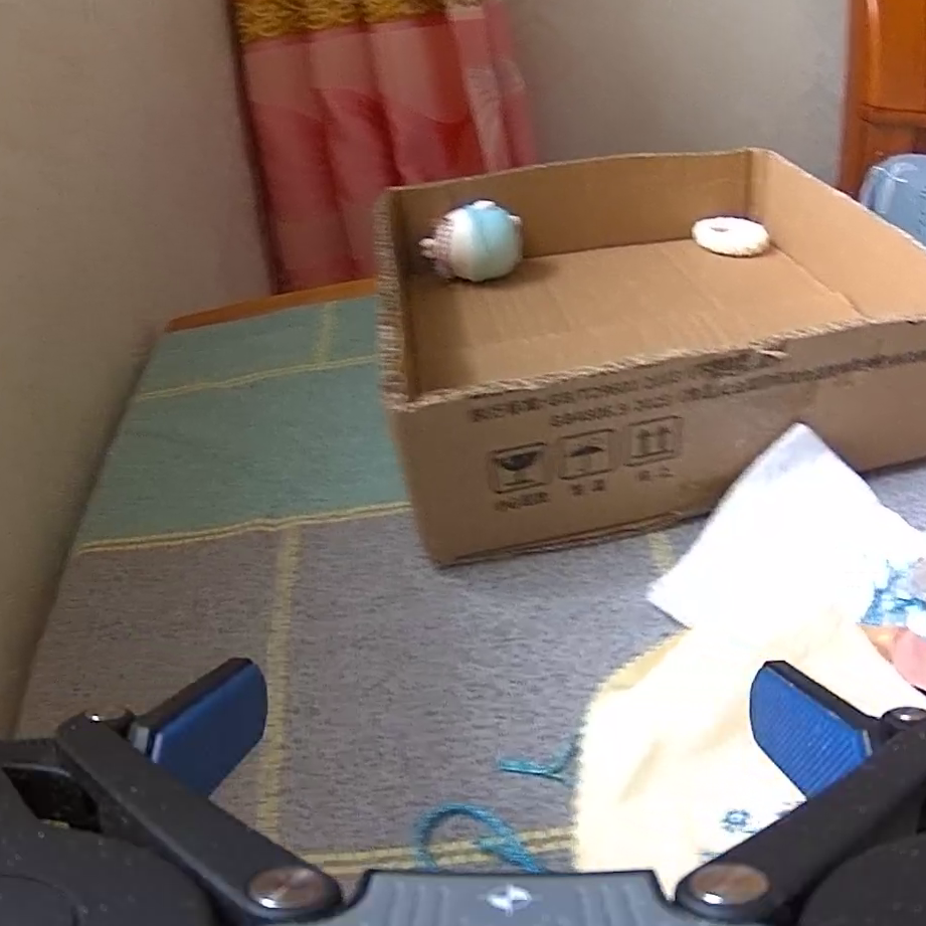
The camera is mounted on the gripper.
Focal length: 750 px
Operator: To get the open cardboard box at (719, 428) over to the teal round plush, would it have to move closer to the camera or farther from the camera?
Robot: farther
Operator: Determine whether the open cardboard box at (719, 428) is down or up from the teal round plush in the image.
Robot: down
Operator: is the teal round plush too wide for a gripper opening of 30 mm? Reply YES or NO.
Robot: YES
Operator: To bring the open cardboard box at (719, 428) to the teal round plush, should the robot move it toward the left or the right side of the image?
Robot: left
